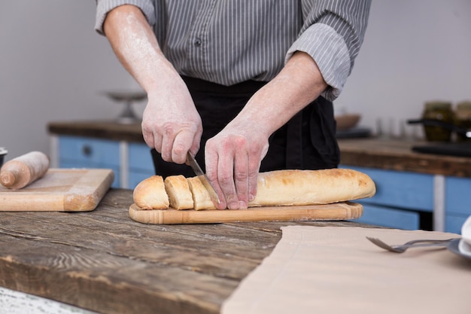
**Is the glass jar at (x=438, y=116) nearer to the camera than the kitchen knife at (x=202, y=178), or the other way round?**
kitchen knife

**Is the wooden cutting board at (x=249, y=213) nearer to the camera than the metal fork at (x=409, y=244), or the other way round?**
metal fork

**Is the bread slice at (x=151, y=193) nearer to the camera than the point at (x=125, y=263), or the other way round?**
point at (x=125, y=263)

